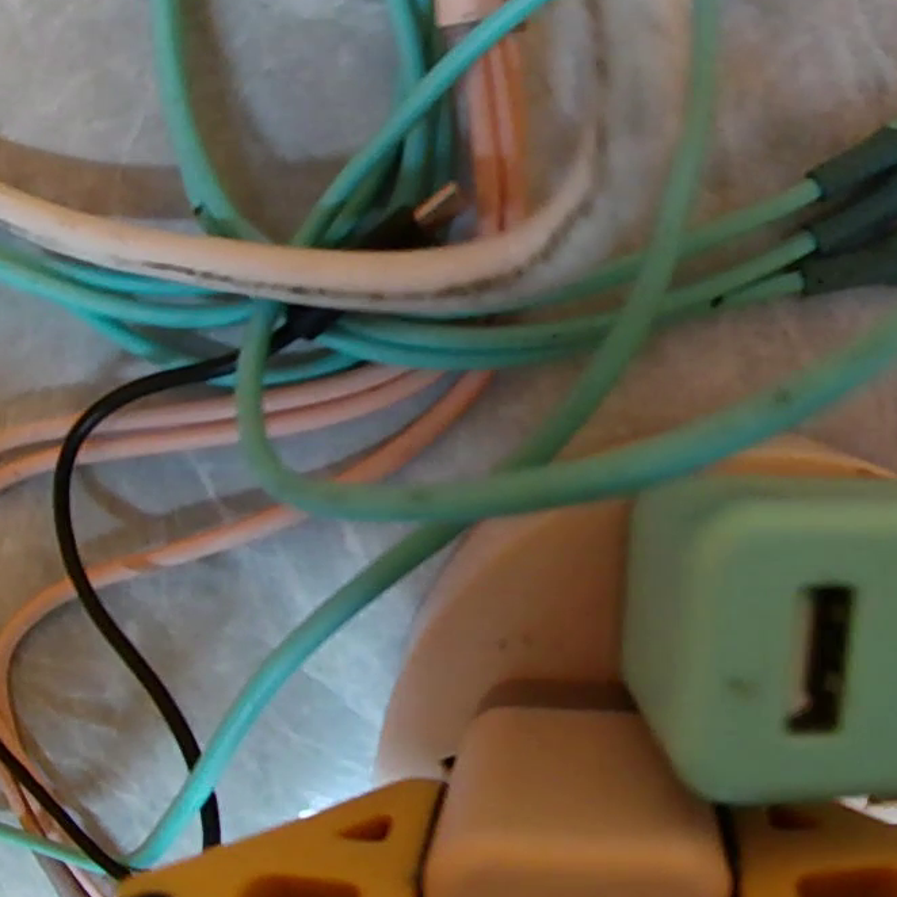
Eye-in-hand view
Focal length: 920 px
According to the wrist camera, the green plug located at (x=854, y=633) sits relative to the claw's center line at 3.6 cm up.
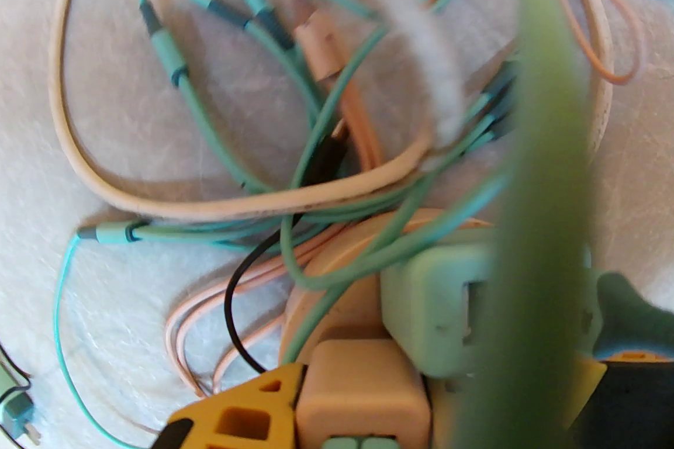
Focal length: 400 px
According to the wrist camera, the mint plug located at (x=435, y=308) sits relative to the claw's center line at 3.3 cm up.
